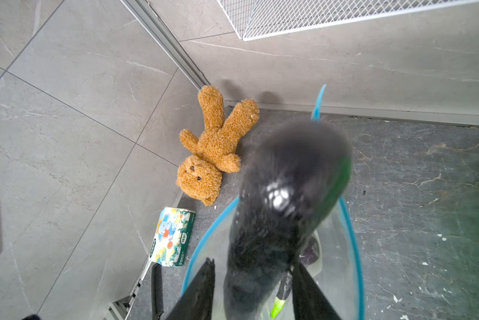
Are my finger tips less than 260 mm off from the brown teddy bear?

No.

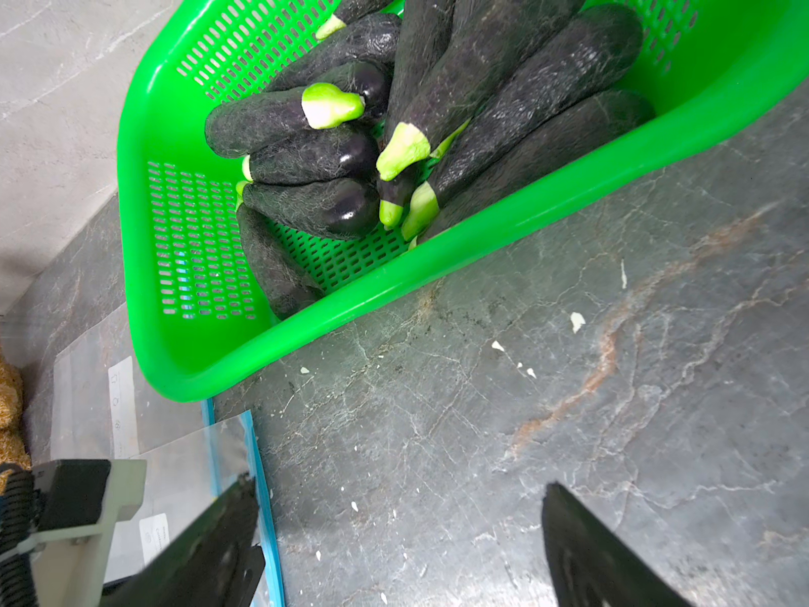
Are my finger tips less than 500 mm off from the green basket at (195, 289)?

Yes.

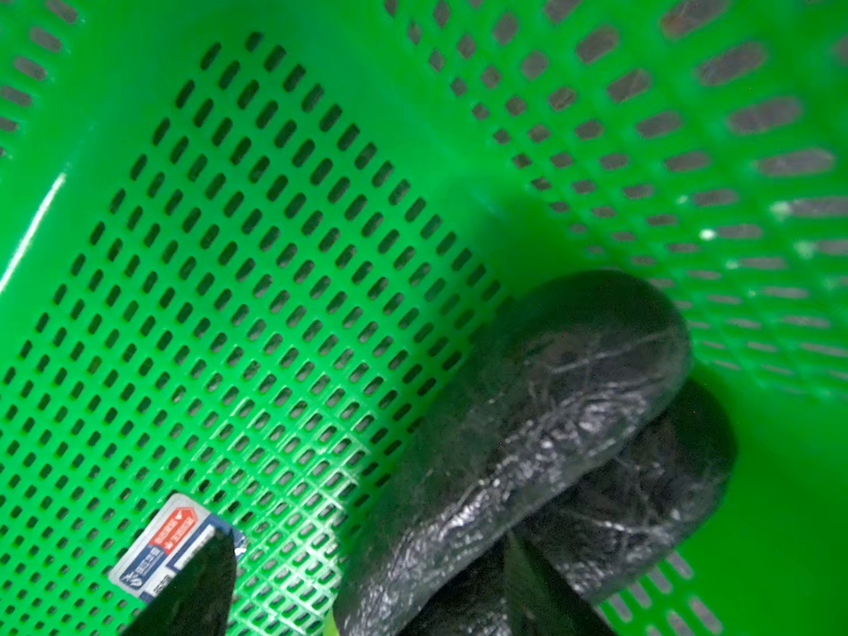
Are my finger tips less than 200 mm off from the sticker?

Yes.

